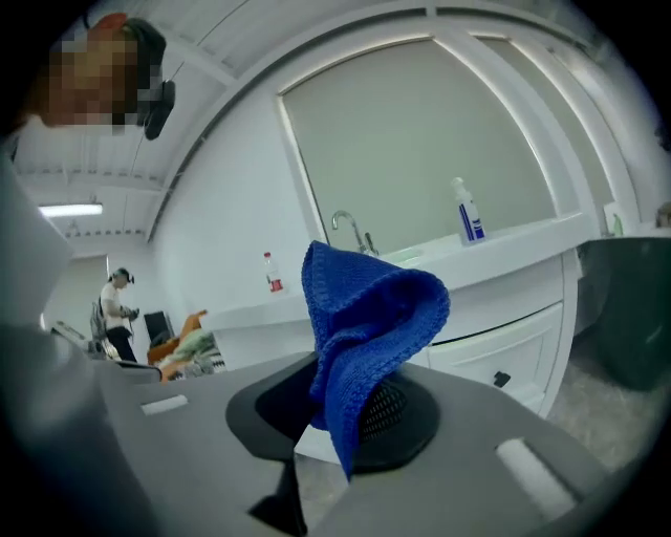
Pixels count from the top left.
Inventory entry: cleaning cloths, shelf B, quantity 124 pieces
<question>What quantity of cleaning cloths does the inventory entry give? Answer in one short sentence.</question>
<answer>The entry gives a quantity of 124 pieces.</answer>
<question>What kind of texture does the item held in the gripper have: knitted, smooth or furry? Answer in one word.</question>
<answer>Knitted</answer>
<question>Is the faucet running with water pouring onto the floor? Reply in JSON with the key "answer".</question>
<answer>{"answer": "no"}</answer>
<question>Which sits closer to the camera, the blue knitted cloth at column 367, row 315 or point column 401, row 188, in this frame?</question>
<answer>The blue knitted cloth at column 367, row 315</answer>
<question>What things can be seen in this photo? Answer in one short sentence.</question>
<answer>There is a gripper holding a blue cloth, a faucet, a mirror, bottles, a white cabinet, a dark bin and people.</answer>
